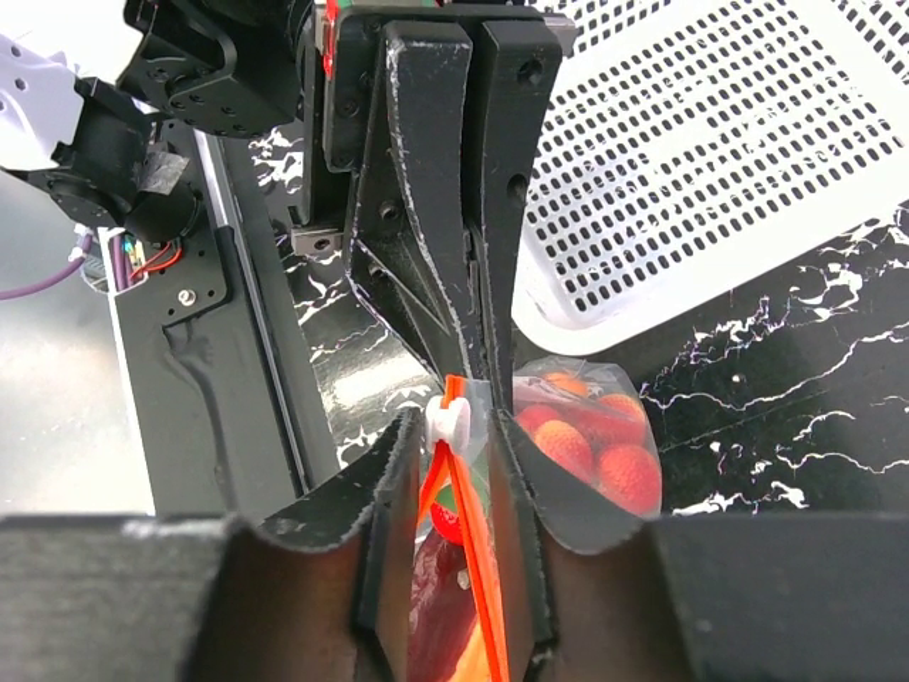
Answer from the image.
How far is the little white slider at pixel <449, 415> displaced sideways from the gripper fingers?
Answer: 0.001 m left
